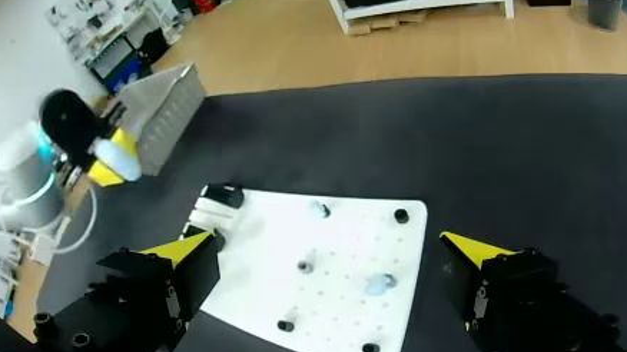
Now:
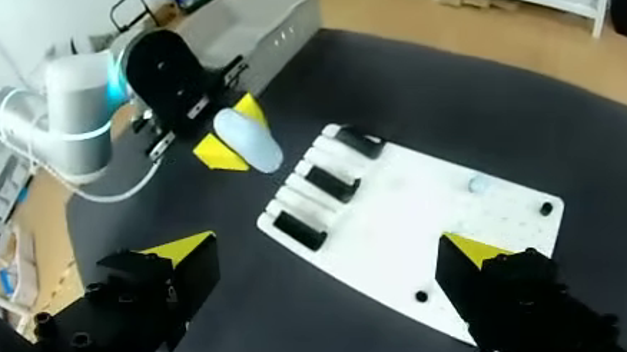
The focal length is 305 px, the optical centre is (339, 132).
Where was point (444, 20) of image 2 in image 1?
[357, 51]
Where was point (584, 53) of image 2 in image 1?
[502, 39]
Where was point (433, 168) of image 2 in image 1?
[285, 204]
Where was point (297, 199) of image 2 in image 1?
hidden
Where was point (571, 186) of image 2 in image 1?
[435, 184]
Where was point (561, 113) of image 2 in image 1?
[419, 111]
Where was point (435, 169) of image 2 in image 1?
[288, 205]
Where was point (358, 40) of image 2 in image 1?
[232, 100]
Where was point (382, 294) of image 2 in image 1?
[255, 328]
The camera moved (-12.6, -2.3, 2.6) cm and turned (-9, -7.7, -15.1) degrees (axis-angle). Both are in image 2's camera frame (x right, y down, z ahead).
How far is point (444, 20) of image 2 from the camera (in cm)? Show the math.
Same point in image 1: (357, 51)
Lens distortion: too large to triangulate
Estimated depth ≈ 172.4 cm
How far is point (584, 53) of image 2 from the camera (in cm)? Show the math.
Same point in image 1: (502, 39)
Lens distortion: too large to triangulate
Estimated depth ≈ 123.1 cm
